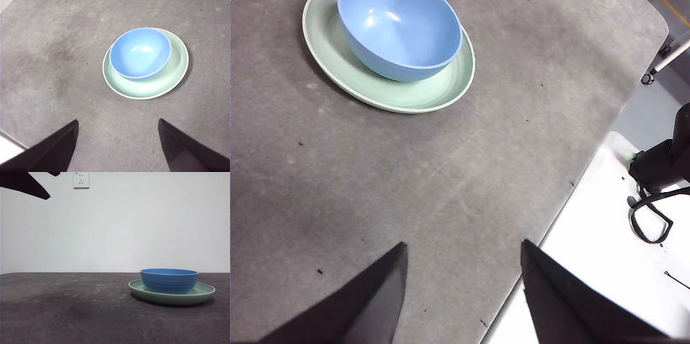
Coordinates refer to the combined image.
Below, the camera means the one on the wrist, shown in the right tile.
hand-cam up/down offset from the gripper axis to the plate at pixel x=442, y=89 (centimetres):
up 2.5
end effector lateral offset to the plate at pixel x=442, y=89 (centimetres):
left 3.0
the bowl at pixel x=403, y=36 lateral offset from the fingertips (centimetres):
left 8.0
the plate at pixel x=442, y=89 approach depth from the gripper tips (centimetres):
31.5
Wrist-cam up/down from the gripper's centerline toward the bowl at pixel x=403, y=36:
up
